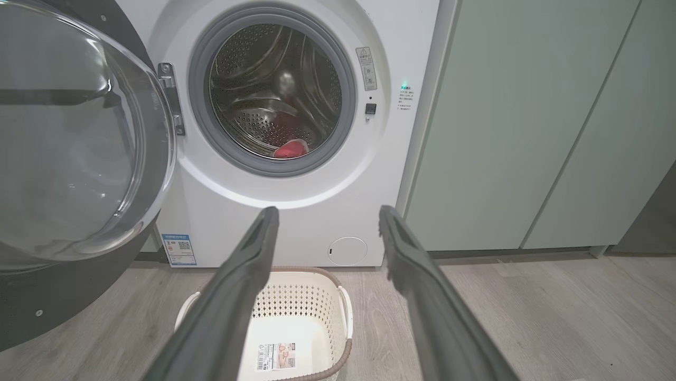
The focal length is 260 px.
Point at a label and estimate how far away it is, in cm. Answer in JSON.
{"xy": [365, 57], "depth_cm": 51.6}
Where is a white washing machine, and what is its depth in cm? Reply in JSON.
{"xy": [331, 89], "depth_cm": 55.9}
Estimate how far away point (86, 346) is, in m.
0.56
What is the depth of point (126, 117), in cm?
36.4
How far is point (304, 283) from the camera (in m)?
0.61
